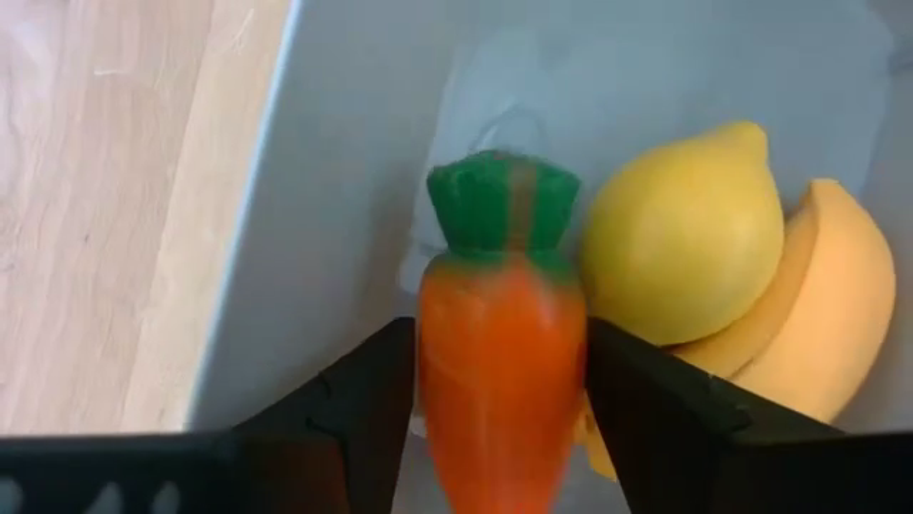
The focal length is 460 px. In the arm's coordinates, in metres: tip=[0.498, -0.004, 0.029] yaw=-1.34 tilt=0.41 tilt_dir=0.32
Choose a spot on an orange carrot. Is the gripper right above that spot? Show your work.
Orange carrot: pixel (498, 379)
Where the gripper would land: (503, 342)
Gap right in the image ≈ -0.002 m
Gap up in the image ≈ -0.005 m
Image right, in the arm's axes = (cos(yaw), sin(yaw)) = (cos(-1.34), sin(-1.34)) = (0.229, -0.973)
Image up, in the arm's axes = (-sin(yaw), cos(yaw)) = (0.973, 0.229)
Move = gap right × image right + gap up × image up = -0.002 × (0.229, -0.973) + (-0.005) × (0.973, 0.229) = (-0.005, 0.001) m
Target = tip + move = (0.498, -0.004) + (-0.005, 0.001) = (0.493, -0.003) m
Length of the move = √((-0.005)² + 0.001²) = 0.005 m
Lined up (within 0.02 m)? 0.005 < 0.02, so yes
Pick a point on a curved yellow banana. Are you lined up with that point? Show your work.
Curved yellow banana: pixel (819, 309)
Where the gripper would land: (503, 342)
Gap right in the image ≈ 0.072 m
Gap up in the image ≈ 0.008 m
Image right, in the arm's axes = (cos(yaw), sin(yaw)) = (cos(-1.34), sin(-1.34)) = (0.229, -0.973)
Image up, in the arm's axes = (-sin(yaw), cos(yaw)) = (0.973, 0.229)
Move = gap right × image right + gap up × image up = 0.072 × (0.229, -0.973) + 0.008 × (0.973, 0.229) = (0.024, -0.068) m
Target = tip + move = (0.498, -0.004) + (0.024, -0.068) = (0.522, -0.072) m
Length of the move = √(0.024² + (-0.068)²) = 0.072 m
Lined up (within 0.02 m)? 0.072 ≥ 0.02, so no
